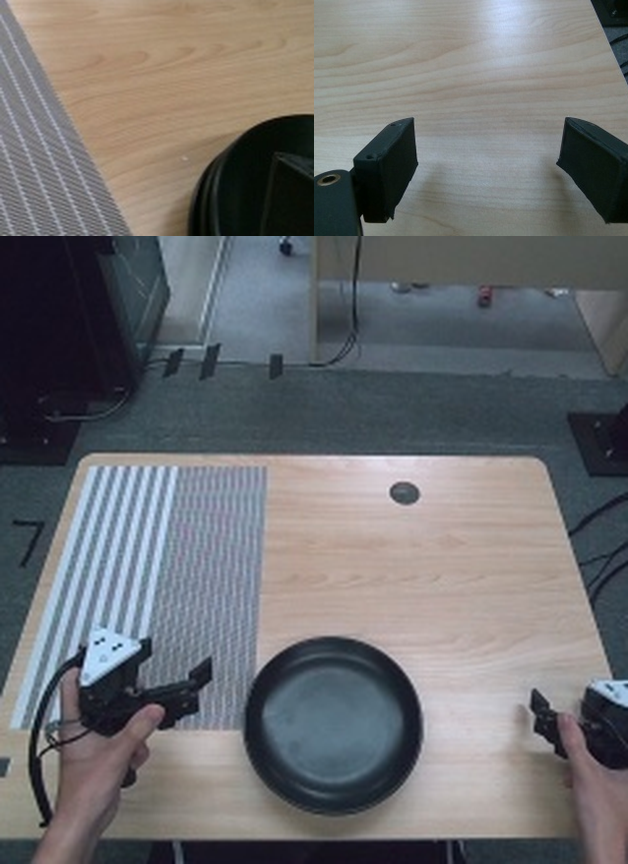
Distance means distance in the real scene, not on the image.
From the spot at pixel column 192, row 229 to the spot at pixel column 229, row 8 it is 314 millimetres.
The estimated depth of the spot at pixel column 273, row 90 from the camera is 383 millimetres.
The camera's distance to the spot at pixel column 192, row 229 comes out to 208 millimetres.
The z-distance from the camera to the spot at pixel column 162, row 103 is 315 millimetres.
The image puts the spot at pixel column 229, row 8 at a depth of 468 millimetres.
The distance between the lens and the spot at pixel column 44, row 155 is 240 millimetres.
